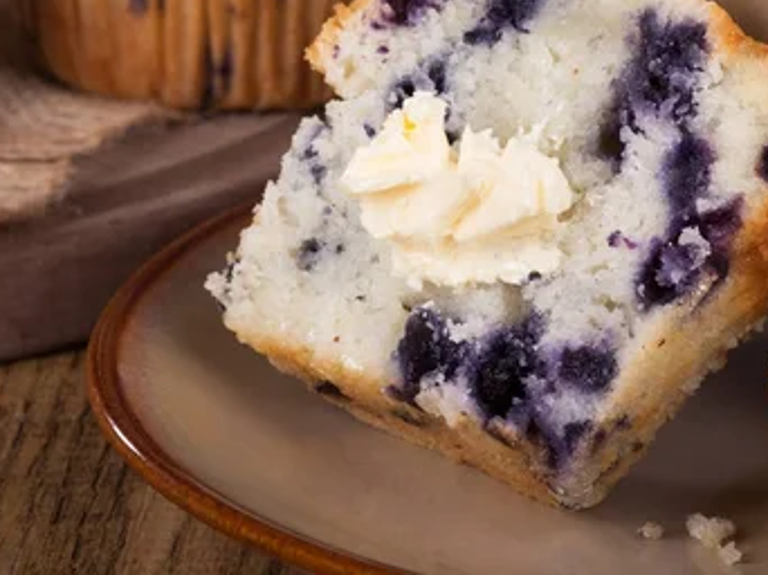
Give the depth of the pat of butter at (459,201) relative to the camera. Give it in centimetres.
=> around 35.7 cm
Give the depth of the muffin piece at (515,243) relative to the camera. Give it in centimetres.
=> around 35.9 cm
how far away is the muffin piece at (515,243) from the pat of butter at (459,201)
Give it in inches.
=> around 0.4 in
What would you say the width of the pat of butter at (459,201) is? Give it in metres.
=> around 0.028 m
